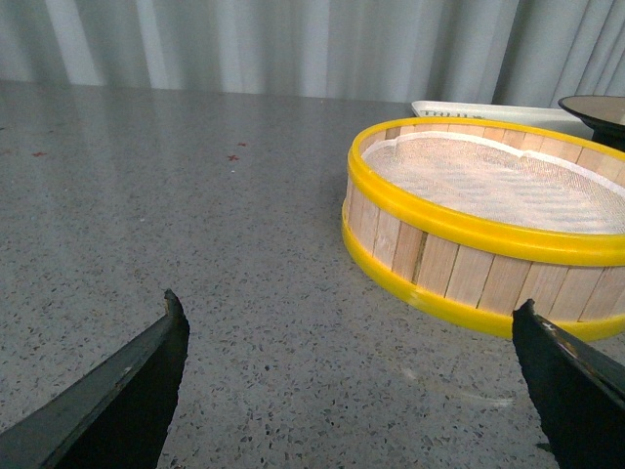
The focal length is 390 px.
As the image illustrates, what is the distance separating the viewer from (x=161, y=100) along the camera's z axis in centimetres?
66.8

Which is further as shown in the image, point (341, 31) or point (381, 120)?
point (341, 31)

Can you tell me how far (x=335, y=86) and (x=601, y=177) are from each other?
0.517 metres

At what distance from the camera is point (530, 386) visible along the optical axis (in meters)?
0.092

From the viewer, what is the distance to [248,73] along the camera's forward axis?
71.5cm

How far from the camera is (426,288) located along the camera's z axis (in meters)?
0.227

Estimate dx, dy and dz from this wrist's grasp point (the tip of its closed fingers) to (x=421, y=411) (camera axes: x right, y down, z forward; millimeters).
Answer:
(41, 57, 75)

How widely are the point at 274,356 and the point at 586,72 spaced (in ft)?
2.544

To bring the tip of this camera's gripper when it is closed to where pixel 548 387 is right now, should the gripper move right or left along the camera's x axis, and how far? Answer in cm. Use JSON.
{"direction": "right", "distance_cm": 4.4}

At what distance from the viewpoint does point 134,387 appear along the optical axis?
74mm

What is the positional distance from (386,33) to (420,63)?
0.081 meters

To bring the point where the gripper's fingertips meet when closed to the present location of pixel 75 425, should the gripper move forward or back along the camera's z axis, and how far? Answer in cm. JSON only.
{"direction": "back", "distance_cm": 4.0}

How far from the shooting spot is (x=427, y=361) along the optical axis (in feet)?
0.664

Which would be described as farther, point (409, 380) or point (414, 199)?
point (414, 199)

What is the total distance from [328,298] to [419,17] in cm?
59.9

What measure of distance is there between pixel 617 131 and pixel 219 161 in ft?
1.284

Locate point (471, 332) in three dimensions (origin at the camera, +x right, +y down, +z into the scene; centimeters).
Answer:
(9.1, 5.3, 22.2)

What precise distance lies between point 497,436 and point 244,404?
112mm

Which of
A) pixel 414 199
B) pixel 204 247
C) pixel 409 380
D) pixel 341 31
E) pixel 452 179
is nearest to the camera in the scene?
pixel 409 380

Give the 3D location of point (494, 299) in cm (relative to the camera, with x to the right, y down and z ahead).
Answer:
(9.9, 3.2, 21.0)

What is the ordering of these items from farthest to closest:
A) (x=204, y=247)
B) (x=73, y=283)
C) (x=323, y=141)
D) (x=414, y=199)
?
(x=323, y=141) → (x=204, y=247) → (x=73, y=283) → (x=414, y=199)

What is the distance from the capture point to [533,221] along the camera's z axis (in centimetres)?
28.1

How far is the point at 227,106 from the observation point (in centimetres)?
64.9

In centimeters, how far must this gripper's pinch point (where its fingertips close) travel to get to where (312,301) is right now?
13.8

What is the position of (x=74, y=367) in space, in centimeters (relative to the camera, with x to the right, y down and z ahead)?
(-11.5, 6.2, 18.8)

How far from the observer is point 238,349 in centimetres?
20.3

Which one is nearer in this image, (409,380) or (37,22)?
(409,380)
